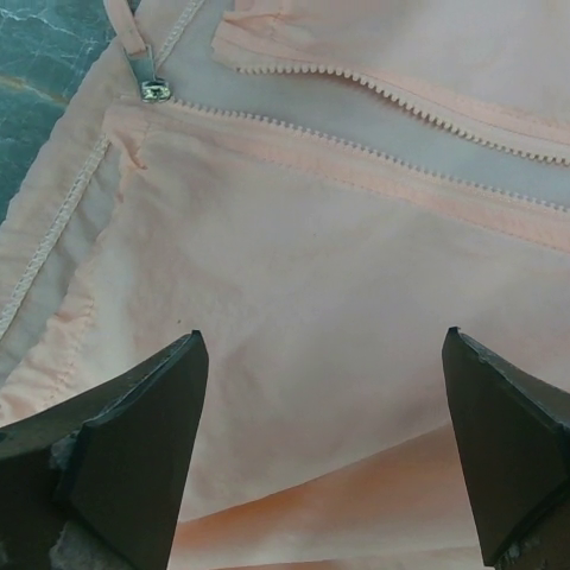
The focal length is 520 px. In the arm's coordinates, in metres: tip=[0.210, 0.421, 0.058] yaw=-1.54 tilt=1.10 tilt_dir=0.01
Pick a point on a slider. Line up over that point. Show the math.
Slider: at (152, 89)
Where the gripper would land: (321, 354)
Offset right in the picture ≈ -0.069 m
Offset up in the picture ≈ 0.106 m
Picture right, in the arm's axes = (cos(yaw), sin(yaw)) = (cos(-1.54), sin(-1.54)) = (0.031, -1.000)
Picture up, in the arm's axes = (-sin(yaw), cos(yaw)) = (1.000, 0.031)
Move = offset right × picture right + offset up × picture up = -0.069 × (0.031, -1.000) + 0.106 × (1.000, 0.031) = (0.104, 0.072) m
Target = tip + move = (0.210, 0.421) + (0.104, 0.072) = (0.314, 0.493) m
Length of the move = √(0.104² + 0.072²) = 0.126 m
Lined up already (within 0.02 m)? 0.126 ≥ 0.02, so no
